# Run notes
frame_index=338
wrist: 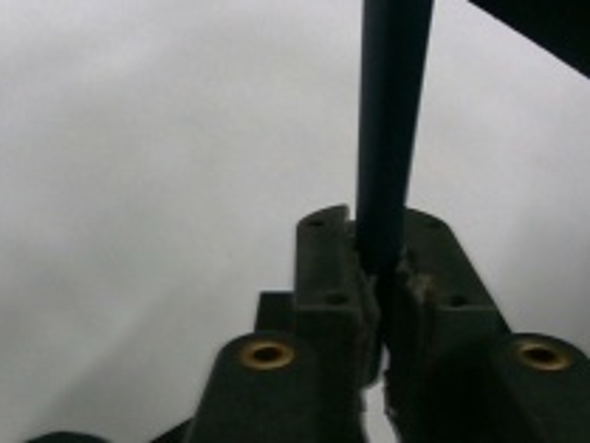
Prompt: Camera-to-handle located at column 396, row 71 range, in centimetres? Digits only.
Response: 7.8

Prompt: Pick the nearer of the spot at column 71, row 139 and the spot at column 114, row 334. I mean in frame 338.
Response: spot at column 114, row 334

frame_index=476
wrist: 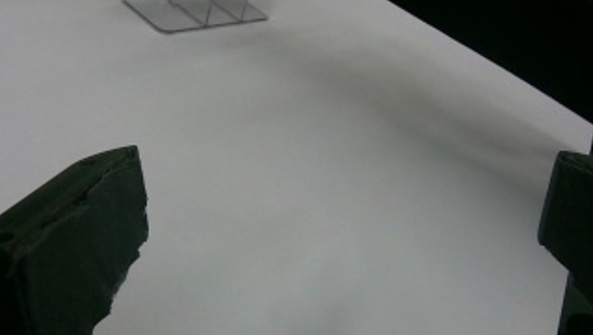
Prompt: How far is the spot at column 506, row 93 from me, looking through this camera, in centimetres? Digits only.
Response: 47.1

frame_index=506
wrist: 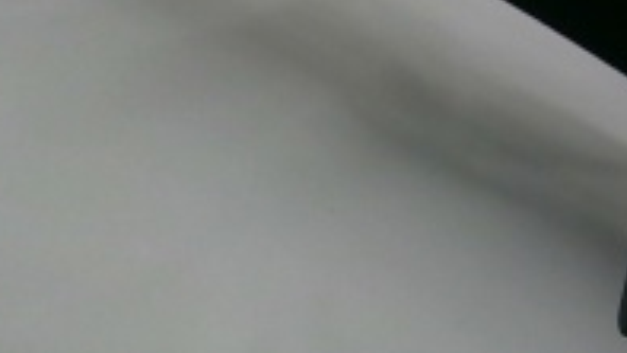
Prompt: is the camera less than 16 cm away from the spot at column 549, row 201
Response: No.

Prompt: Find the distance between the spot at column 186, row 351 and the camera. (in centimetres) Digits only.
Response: 19.1

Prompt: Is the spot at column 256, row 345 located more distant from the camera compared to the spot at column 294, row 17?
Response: No.

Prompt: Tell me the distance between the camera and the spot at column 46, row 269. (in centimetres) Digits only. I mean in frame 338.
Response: 17.1

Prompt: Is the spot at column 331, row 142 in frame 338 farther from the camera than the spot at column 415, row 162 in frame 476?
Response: No.

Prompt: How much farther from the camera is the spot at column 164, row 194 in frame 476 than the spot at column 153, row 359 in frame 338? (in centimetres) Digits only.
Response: 3.6

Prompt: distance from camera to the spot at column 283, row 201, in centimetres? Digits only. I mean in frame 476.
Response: 22.4

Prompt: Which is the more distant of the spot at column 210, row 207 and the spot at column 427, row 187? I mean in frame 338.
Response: spot at column 427, row 187

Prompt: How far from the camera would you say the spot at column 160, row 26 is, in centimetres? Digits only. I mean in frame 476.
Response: 31.0

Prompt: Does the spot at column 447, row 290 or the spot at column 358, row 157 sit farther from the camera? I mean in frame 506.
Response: spot at column 358, row 157

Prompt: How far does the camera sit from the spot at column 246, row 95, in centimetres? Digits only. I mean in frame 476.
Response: 28.6

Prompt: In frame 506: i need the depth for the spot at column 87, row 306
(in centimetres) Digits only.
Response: 18.7

